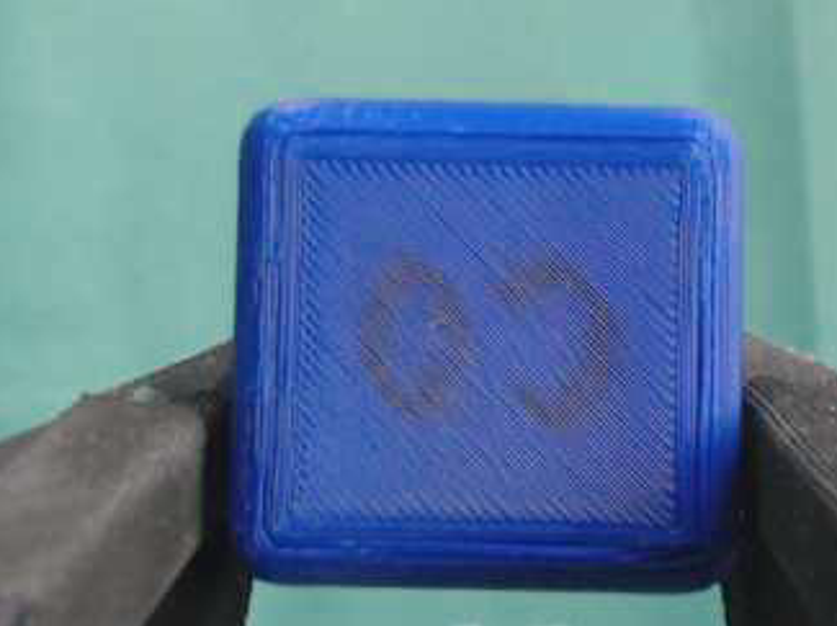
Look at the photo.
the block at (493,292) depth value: 13.8 cm
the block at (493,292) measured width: 4.2 cm
